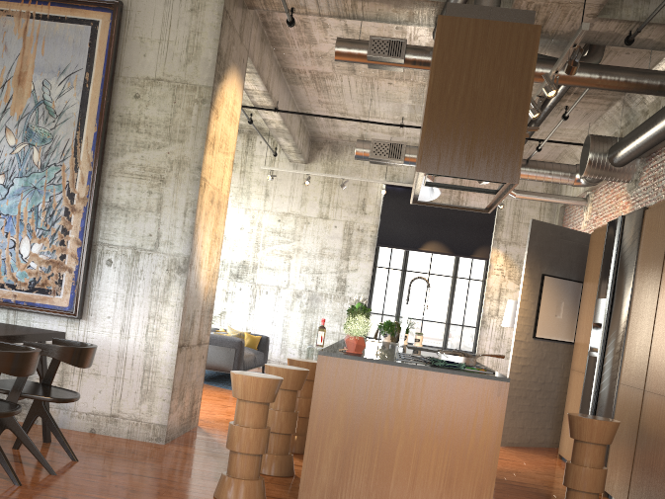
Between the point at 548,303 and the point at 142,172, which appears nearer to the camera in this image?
the point at 142,172

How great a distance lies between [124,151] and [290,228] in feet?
36.7

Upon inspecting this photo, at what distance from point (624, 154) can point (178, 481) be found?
8.40 meters

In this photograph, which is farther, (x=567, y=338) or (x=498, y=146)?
(x=567, y=338)

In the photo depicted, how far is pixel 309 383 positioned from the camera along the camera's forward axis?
9.08 metres

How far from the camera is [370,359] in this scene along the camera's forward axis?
18.7ft

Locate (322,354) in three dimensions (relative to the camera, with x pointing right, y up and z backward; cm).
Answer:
(-6, -69, -572)

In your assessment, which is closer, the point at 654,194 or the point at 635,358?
the point at 635,358

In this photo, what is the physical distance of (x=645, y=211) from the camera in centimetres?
925

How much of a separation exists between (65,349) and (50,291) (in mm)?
2153

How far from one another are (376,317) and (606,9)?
11551mm

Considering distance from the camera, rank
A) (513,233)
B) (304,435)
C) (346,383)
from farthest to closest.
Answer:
(513,233) > (304,435) > (346,383)

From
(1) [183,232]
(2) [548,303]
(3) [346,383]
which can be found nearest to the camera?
(3) [346,383]

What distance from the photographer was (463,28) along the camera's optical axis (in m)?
5.88

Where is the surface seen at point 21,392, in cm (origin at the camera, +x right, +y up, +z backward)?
(-234, -107, -641)

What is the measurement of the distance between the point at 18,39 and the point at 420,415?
18.8 feet

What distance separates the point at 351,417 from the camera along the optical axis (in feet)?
18.6

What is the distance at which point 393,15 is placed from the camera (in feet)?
30.9

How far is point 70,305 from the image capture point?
27.8 feet

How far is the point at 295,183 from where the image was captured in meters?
19.8

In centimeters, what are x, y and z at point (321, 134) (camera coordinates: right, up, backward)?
(-25, 248, -1940)

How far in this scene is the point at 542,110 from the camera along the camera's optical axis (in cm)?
1362

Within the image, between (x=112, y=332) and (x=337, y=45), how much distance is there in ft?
12.9
